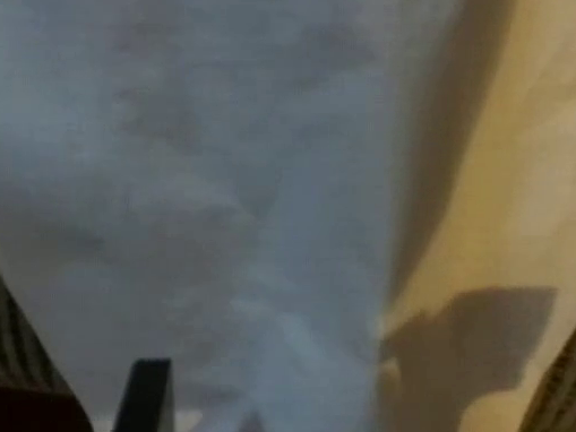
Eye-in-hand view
Measured point to point, the surface at 158,296 and the surface at 135,187 are 2.4 centimeters apart.
Of the surface at 41,373 and the surface at 158,296, the one in front from the camera's view is the surface at 158,296.
The estimated depth of the surface at 249,190 from the camera is 16.2 centimeters.
